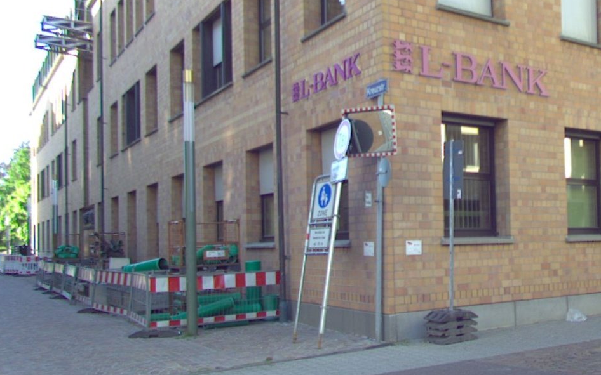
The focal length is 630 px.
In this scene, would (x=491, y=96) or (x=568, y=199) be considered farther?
(x=568, y=199)

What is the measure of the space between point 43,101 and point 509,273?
46.1 meters

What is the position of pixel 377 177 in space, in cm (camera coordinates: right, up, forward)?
(118, 14, 968)

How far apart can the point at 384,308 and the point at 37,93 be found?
4906 cm

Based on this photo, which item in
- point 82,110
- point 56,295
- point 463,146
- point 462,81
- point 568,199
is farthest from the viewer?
point 82,110

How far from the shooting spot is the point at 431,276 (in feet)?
31.7

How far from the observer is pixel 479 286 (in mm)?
10104

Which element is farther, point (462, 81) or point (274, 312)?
point (274, 312)

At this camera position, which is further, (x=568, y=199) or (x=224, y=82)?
(x=224, y=82)

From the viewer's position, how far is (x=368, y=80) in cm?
997

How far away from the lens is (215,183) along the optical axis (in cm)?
1731

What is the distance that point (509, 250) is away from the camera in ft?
34.3

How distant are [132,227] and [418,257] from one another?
1765cm

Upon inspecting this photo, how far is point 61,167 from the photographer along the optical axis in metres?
41.0

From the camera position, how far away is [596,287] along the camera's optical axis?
1145 centimetres

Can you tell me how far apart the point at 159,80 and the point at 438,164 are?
43.9 ft

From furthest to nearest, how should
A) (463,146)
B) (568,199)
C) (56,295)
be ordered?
(56,295) → (568,199) → (463,146)

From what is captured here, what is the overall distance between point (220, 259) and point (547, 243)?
6.28m

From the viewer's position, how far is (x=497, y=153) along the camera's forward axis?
431 inches

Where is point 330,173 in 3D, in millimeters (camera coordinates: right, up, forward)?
(567, 253, 11677)

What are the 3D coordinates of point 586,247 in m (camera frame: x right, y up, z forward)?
(5.43, -1.09, 11.39)

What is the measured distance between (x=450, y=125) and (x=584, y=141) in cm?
374

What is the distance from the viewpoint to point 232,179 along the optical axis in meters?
15.2
